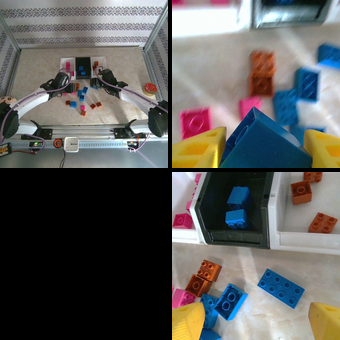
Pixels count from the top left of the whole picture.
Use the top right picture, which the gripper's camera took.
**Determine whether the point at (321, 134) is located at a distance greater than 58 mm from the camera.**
yes

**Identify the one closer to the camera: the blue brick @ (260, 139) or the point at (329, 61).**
the blue brick @ (260, 139)

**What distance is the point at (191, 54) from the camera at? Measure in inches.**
7.8 in

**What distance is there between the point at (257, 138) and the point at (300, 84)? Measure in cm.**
15.2 cm

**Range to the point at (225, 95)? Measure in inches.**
7.9 in

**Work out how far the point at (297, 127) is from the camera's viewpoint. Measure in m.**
0.199 m

